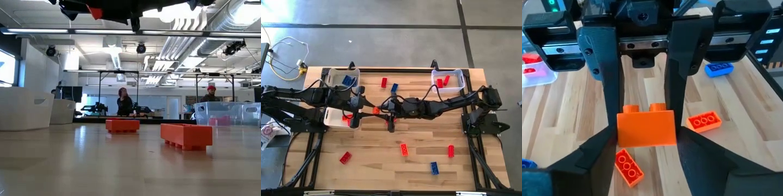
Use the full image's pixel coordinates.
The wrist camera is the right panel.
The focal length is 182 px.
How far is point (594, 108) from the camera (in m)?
0.454
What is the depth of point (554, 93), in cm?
49.9
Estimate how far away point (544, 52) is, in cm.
15.4
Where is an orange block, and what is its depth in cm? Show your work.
Position in the image: (646, 127)
Opposite edges: (645, 111), (647, 146)
Apparent span = √((647 − 645)² + (146 − 111)²) = 35 px
True span ≈ 2.0 cm
Depth = focal length × true span / apparent span = 182 × 2.0 / 35 = 10.4 cm
